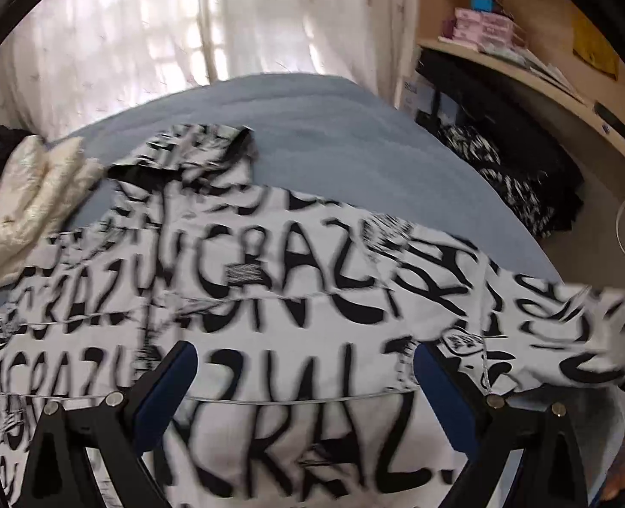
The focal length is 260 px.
the depth at the spot at pixel (298,194) in cm? Leave out the unit. 37.8
Tell me the distance between the camera and the spot at pixel (362,380). (Unit: cm) Leave out the unit. 20.8
Which has more distance from the camera: the spot at pixel (145,348) or the spot at pixel (121,297)? spot at pixel (121,297)
As seen in the photo, which lies farther from the camera: the spot at pixel (394,331) or the spot at pixel (402,220)? spot at pixel (402,220)
Is the separation between the spot at pixel (333,353) and the camera under 10 cm? (yes/no) no
Using depth, how far is the spot at pixel (145,348) from the spot at pixel (362,380) in cm? Leave out the unit. 21.3
